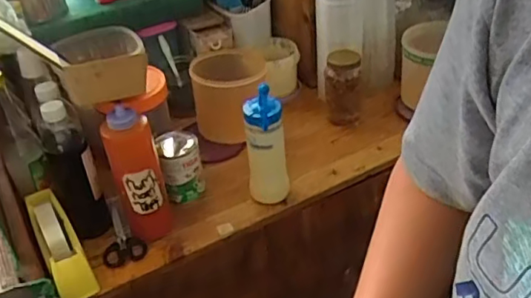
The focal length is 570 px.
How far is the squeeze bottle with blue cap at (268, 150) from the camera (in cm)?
89.7
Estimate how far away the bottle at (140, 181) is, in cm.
85.6
